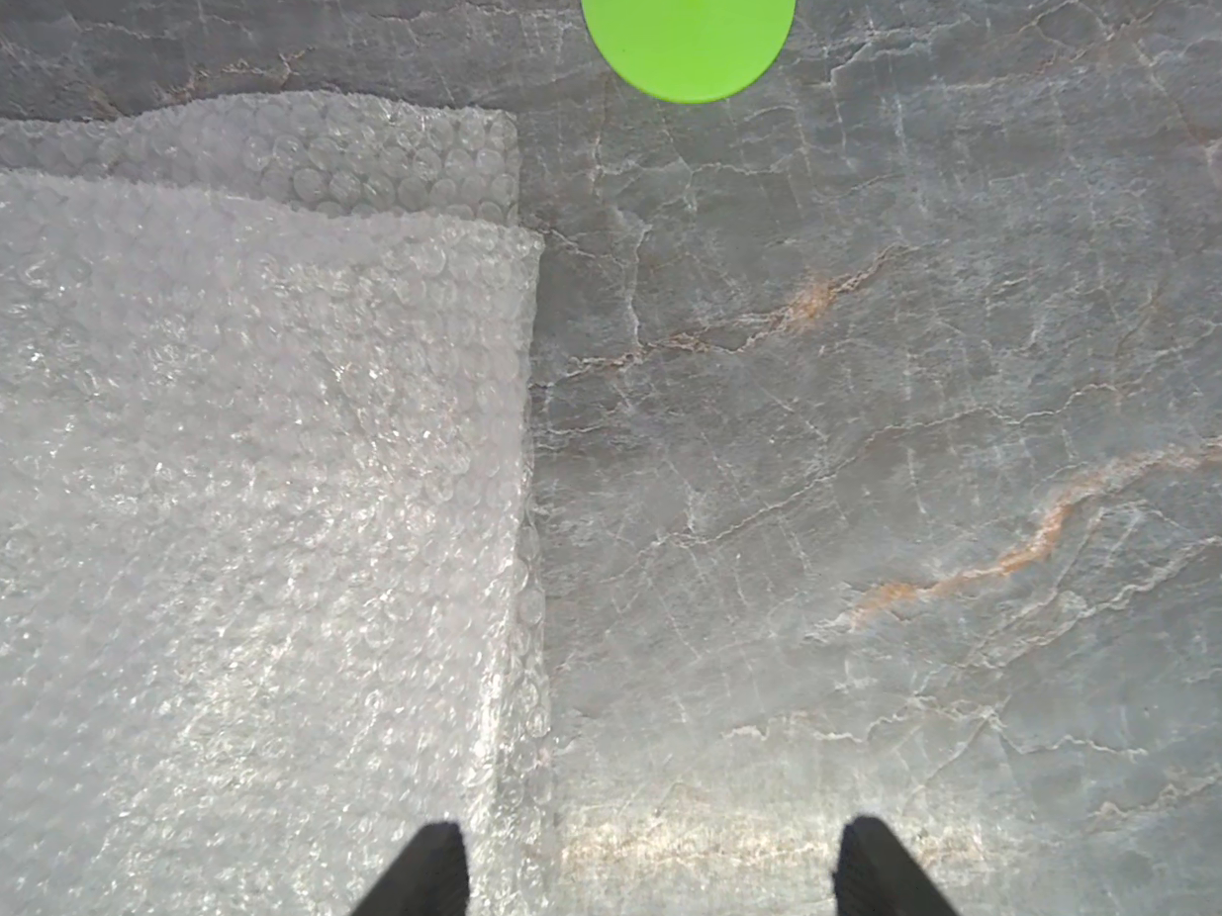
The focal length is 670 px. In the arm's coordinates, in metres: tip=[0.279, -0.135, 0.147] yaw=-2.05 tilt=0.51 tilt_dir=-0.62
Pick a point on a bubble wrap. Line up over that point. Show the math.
Bubble wrap: at (105, 580)
Spot straight below the gripper: (606, 657)
Offset right in the image ≈ -0.160 m
Offset up in the image ≈ 0.027 m
Image right, in the arm's axes = (cos(yaw), sin(yaw)) = (cos(-2.05), sin(-2.05)) = (-0.461, -0.887)
Image up, in the arm's axes = (-sin(yaw), cos(yaw)) = (0.887, -0.461)
Move = offset right × image right + offset up × image up = -0.160 × (-0.461, -0.887) + 0.027 × (0.887, -0.461) = (0.098, 0.129) m
New position = tip + move = (0.279, -0.135) + (0.098, 0.129) = (0.377, -0.006) m
Length of the move = √(0.098² + 0.129²) = 0.162 m
Lined up to begin with (within 0.02 m)? 0.162 ≥ 0.02, so no
